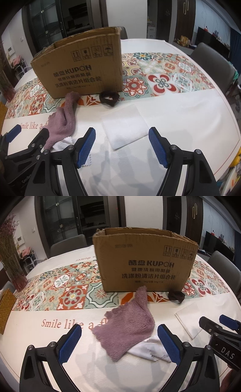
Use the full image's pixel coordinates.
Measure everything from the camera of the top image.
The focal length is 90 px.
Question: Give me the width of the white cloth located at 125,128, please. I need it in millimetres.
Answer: about 86 millimetres

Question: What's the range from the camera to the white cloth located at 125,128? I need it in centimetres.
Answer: about 18.8 centimetres

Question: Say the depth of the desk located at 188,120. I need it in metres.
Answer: about 0.186 metres

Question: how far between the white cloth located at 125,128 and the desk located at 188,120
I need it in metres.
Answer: about 0.159 metres

